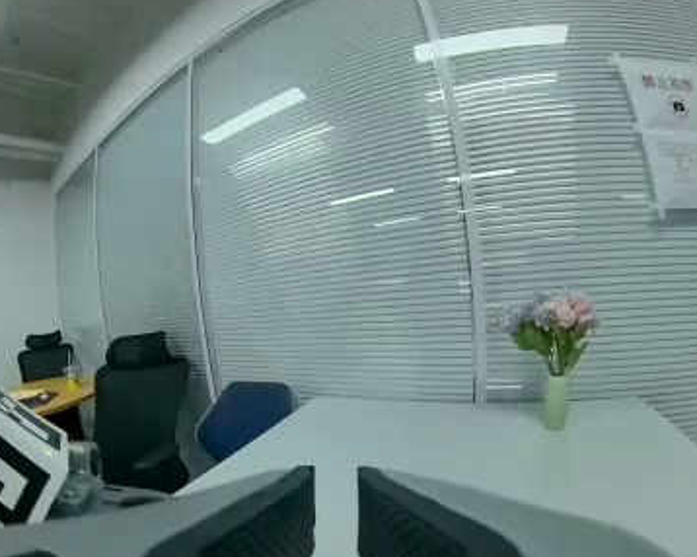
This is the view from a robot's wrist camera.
The estimated depth of the surface at [139, 472] from the camera is 24 inches.
With the surface at [357, 421] set to zero depth, the surface at [378, 242] sits at 7 inches.
The real-world distance between the surface at [357, 421] and the surface at [289, 409] is approximately 10 inches.
